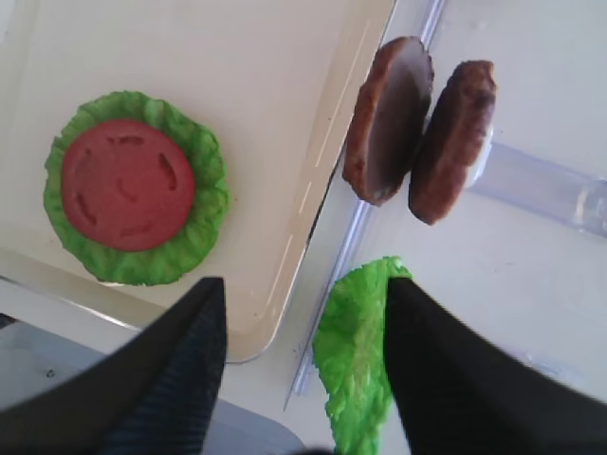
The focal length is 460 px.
camera depth of the lettuce leaf seen at 356,360 (cm) = 28.0
distance from camera to the spot at 311,263 (cm) = 31.5
the spot at 186,62 camera depth (cm) = 30.8
depth of the spot at 384,141 (cm) = 24.2
lens-to-spot at 499,82 distance (cm) = 29.9
the spot at 96,282 range from camera (cm) = 32.5
depth of the spot at 124,15 (cm) = 30.9
the spot at 144,243 z distance from camera (cm) = 29.0
